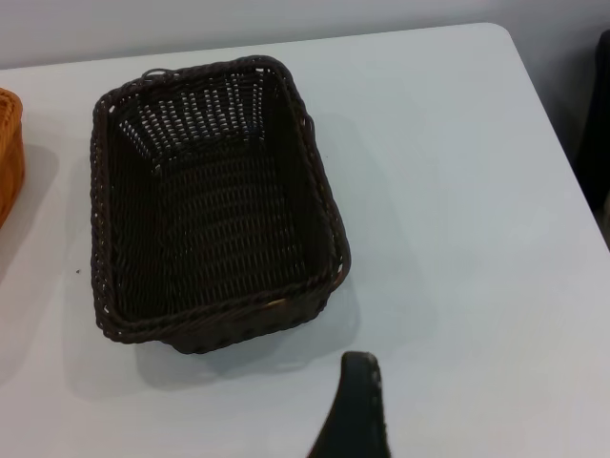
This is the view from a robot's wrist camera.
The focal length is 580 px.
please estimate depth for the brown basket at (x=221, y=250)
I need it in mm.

596 mm.

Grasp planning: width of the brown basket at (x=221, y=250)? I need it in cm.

21.2 cm.

